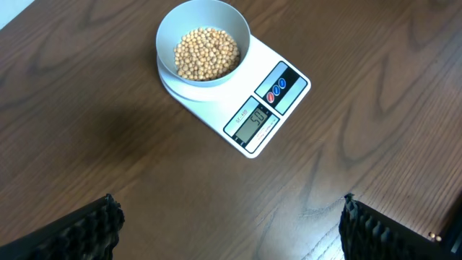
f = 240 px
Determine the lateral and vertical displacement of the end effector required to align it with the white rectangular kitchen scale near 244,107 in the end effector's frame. 1.8 cm to the right / 4.9 cm down
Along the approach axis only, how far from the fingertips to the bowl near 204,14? 29.3 cm
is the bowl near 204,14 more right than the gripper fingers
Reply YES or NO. NO
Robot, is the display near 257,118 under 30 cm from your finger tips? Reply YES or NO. YES
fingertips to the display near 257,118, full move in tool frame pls 3.7 cm to the right / 6.4 cm down / 24.4 cm forward
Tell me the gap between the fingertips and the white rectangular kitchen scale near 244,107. 25.5 cm
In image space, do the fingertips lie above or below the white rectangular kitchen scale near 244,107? below
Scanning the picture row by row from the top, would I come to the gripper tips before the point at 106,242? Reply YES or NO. YES
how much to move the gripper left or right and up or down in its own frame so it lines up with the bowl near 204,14 3.8 cm to the left / 7.4 cm up
